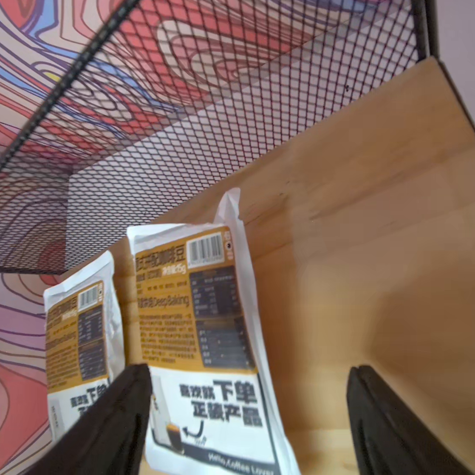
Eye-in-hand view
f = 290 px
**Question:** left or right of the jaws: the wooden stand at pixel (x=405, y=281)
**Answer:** Right!

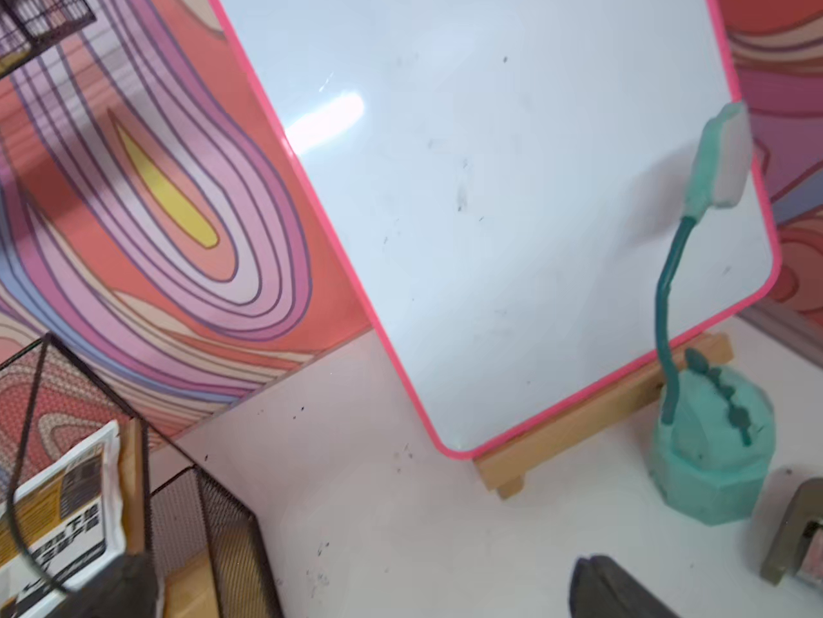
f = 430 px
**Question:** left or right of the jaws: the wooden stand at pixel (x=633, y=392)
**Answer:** Right!

